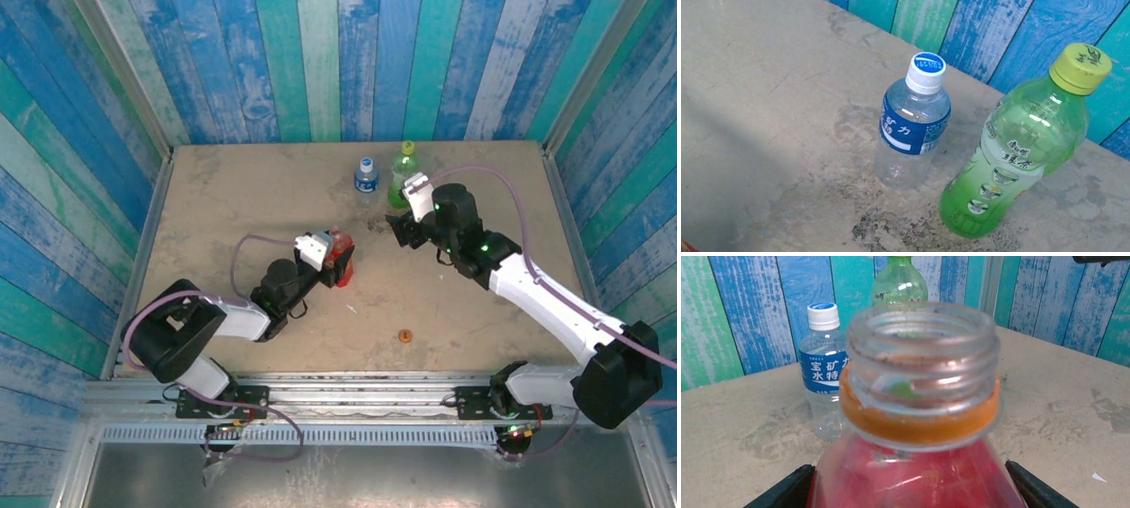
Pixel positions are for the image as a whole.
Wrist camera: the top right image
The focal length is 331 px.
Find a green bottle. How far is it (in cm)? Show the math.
Location: (1012, 157)
Edges: (995, 107), (1054, 169)
Span in the image = sqrt((1054 - 995)**2 + (169 - 107)**2) = 86 px
Physical span ~ 6.3 cm
Depth = focal length * physical span / span in the image = 331 * 6.3 / 86 = 24.2 cm
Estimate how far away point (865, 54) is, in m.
0.515
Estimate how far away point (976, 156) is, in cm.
28.7
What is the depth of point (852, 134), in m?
0.421
